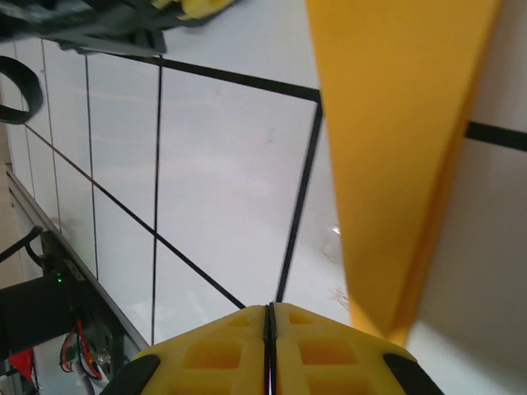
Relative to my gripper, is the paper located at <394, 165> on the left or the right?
Right.
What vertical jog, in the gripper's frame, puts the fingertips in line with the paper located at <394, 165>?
1.6 in up.
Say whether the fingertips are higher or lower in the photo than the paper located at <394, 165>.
Lower.
